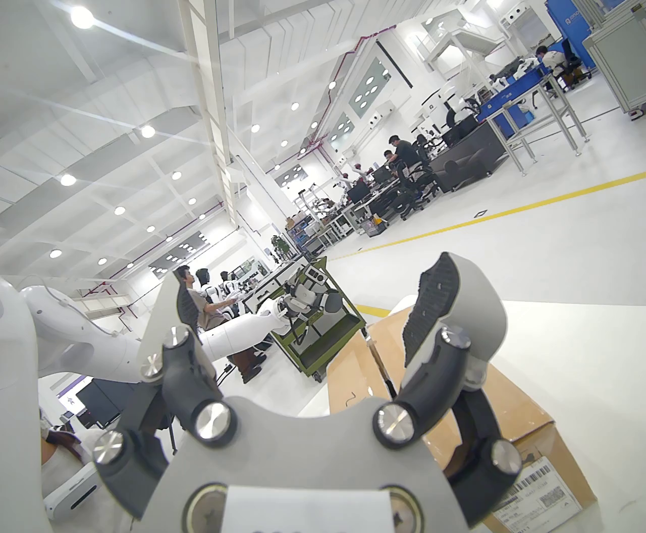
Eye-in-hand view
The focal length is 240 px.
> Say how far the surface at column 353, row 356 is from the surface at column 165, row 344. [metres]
0.46 m.
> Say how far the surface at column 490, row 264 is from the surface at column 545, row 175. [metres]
1.41 m.
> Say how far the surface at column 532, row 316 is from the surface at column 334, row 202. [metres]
5.47 m.
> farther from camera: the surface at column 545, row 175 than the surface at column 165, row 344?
Yes.
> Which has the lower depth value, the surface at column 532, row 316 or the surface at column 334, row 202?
The surface at column 532, row 316.
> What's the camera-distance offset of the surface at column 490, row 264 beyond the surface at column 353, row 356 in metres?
1.28 m.
